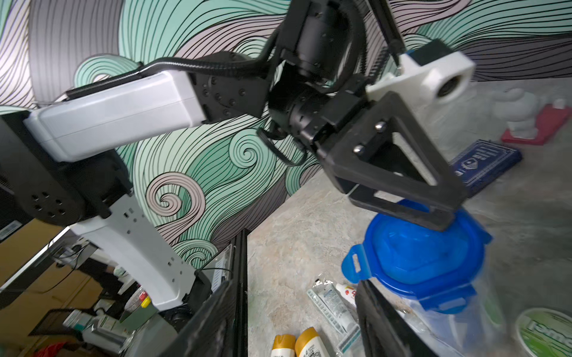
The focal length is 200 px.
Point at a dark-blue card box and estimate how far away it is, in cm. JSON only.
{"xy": [485, 164], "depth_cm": 30.3}
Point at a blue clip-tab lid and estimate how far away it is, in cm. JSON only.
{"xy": [424, 253], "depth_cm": 15.6}
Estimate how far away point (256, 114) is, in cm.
20.8
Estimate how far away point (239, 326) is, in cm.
42.7
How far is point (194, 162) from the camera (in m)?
0.62
